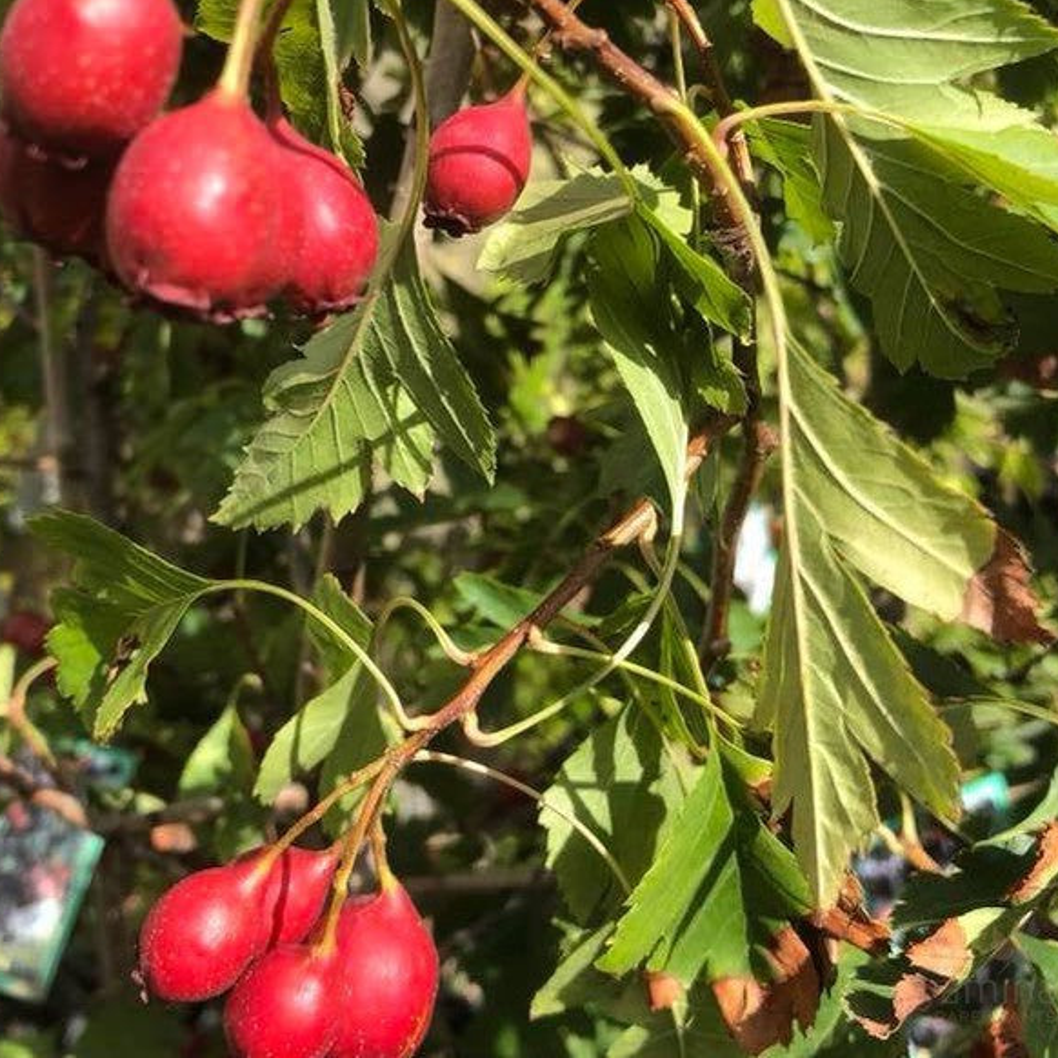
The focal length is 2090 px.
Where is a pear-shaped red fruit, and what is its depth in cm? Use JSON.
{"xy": [89, 46], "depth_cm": 16.7}
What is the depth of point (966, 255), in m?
0.222
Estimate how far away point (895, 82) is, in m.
0.211
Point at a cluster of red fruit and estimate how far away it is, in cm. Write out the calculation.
Location: (197, 157)
Opposite edges: (0, 80), (473, 229)
Size in pixels = sqrt((473 - 0)**2 + (229 - 80)**2) = 496 px
True size ~ 4.0 cm
Distance from the camera = focal length * true size / size in pixels = 2090 * 4.0 / 496 = 16.9 cm
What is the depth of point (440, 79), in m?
0.294
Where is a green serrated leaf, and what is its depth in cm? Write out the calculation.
Location: (838, 620)
Opposite edges: (822, 904), (855, 408)
Size in pixels = sqrt((855 - 822)**2 + (904 - 408)**2) = 497 px
True size ~ 4.9 cm
Distance from the camera = focal length * true size / size in pixels = 2090 * 4.9 / 497 = 20.6 cm
